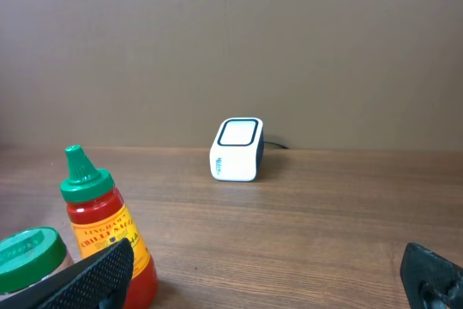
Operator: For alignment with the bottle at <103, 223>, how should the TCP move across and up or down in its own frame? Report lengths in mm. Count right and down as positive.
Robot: [-145, 85]
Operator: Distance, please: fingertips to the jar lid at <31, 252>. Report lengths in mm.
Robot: 287
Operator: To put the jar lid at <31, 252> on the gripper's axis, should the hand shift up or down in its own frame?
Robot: down
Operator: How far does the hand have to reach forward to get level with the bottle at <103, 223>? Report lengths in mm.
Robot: 122
